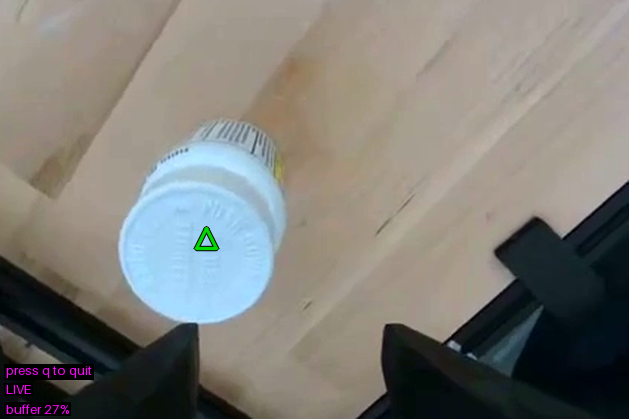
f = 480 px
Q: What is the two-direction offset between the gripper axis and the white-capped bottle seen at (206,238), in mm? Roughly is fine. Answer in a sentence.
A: You point straight at the white-capped bottle seen at (206,238) after moving 24 millimeters left and 14 millimeters up.
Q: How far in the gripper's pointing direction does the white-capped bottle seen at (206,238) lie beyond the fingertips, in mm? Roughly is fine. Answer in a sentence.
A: The along-axis distance from the fingertips to the white-capped bottle seen at (206,238) works out to 38 millimeters.
